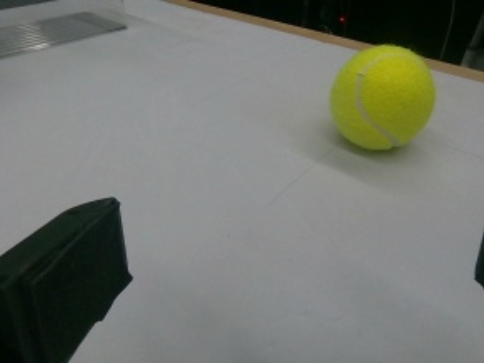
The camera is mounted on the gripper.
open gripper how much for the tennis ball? That'd be about 6.3 centimetres.
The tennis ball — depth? That's 20.9 centimetres.
